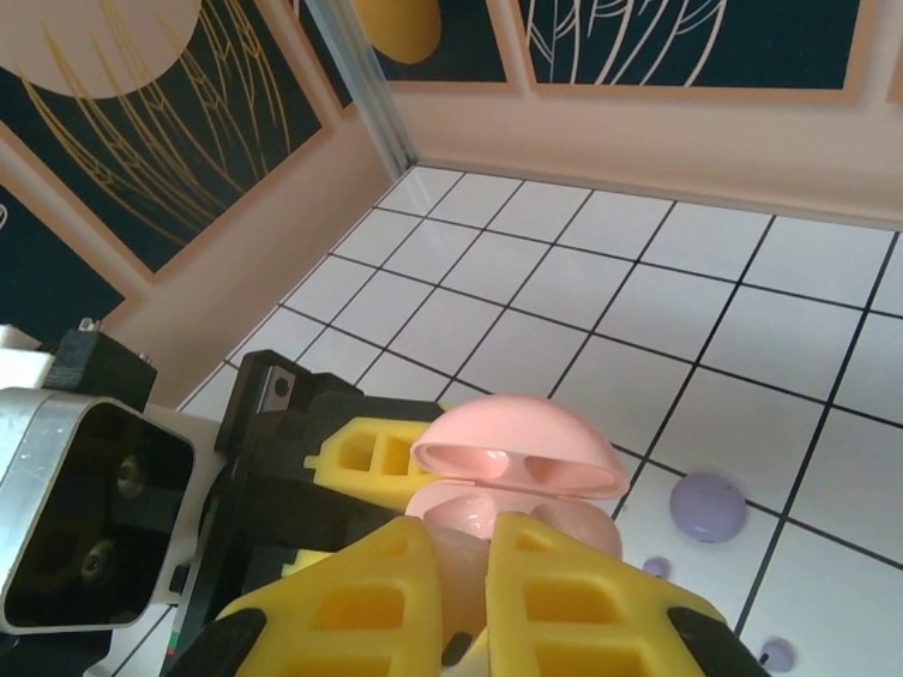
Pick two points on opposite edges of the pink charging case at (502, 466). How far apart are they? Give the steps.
Real span ≈ 4.6 cm
Endpoints: (412, 455), (627, 483)
Span in pixels = √((627 - 412)² + (483 - 455)²) = 217 px
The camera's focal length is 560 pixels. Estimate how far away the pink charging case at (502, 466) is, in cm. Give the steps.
Depth = focal length · real span / span in pixels = 560 · 4.6 / 217 = 11.9 cm
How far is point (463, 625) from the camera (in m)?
0.09
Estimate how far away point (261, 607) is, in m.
0.06
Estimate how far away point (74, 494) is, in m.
0.12
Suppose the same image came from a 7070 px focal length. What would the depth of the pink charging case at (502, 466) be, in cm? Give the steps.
Depth = focal length · real span / span in pixels = 7070 · 4.6 / 217 = 149.9 cm
